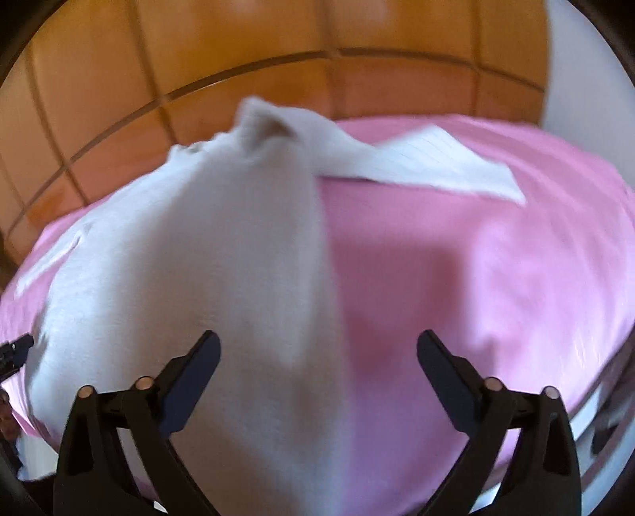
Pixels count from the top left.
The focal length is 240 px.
depth reading for the spot at (477, 194) (centimetres):
18
the spot at (122, 205) range from camera (centimetres):
29
the spot at (408, 270) z-depth (centimetres):
14
the spot at (422, 110) vs the spot at (204, 375) closest:
spot at (204, 375)
camera range to the spot at (131, 418) (centimetres):
4
the spot at (152, 152) z-depth (centimetres):
44
range the spot at (422, 110) to the spot at (131, 418) (centimetres):
67
